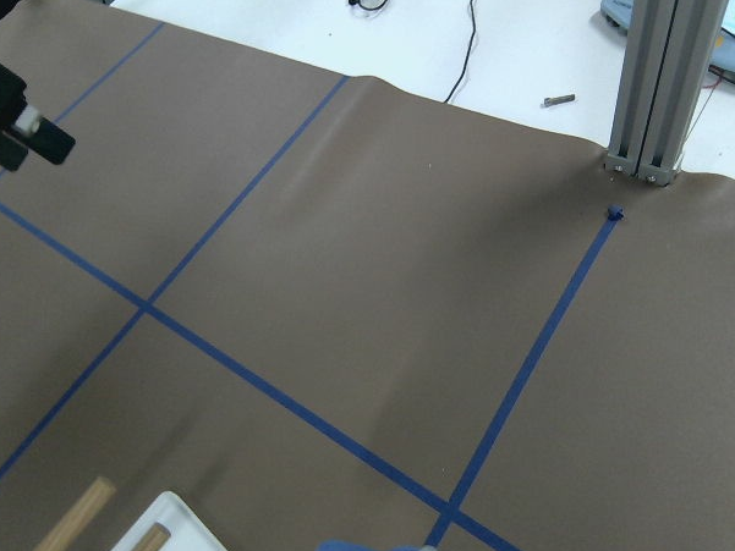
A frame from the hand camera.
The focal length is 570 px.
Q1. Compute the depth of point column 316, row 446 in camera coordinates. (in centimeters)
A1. 51.0 centimeters.

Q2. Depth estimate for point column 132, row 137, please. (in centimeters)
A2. 82.0 centimeters.

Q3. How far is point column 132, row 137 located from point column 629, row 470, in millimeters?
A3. 752 millimeters.

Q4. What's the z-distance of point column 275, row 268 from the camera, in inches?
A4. 24.8 inches.

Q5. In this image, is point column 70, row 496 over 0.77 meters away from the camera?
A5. No.

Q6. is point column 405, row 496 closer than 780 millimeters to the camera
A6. Yes.

